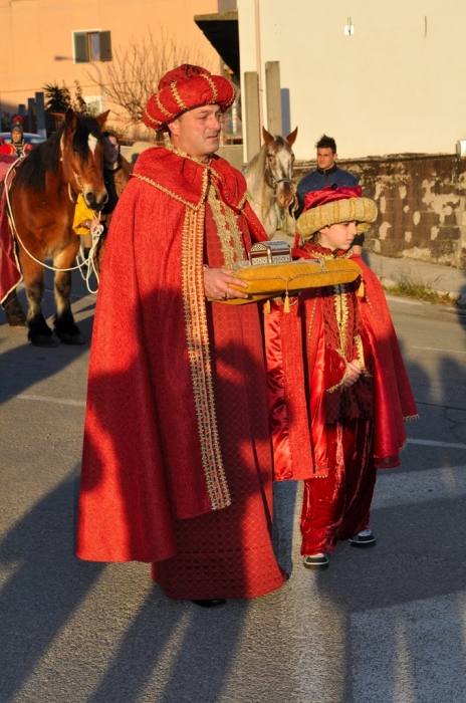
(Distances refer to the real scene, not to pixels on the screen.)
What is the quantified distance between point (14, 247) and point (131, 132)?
111 ft

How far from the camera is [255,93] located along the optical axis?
1984 cm

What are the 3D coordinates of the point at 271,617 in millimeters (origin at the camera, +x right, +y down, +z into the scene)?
(156, 1072, 4438)

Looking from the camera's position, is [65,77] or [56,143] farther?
[65,77]

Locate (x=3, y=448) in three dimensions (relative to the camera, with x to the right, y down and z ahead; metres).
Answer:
(-1.48, 0.63, 7.09)

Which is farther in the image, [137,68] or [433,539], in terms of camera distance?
[137,68]

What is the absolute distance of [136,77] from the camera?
45125mm

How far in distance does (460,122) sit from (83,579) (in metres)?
16.6

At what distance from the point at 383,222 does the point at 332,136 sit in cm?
236

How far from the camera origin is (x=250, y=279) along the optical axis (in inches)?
162

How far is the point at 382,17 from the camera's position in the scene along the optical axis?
65.8ft

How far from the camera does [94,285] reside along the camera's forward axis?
14703 millimetres

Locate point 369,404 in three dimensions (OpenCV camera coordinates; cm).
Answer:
(62, 24, 502)

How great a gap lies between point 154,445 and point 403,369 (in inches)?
53.7

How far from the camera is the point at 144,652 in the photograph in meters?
4.15

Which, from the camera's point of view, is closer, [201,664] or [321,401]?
[201,664]

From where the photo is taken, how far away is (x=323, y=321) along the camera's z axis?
4926mm

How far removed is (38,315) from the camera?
10.4 metres

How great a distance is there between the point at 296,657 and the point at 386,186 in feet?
53.0

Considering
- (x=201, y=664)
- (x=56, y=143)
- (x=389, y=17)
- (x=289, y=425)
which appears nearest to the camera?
(x=201, y=664)

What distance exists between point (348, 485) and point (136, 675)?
1520 millimetres

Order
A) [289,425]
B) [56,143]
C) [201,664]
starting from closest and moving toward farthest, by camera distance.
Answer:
[201,664], [289,425], [56,143]

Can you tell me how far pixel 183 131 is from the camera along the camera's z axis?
446 cm
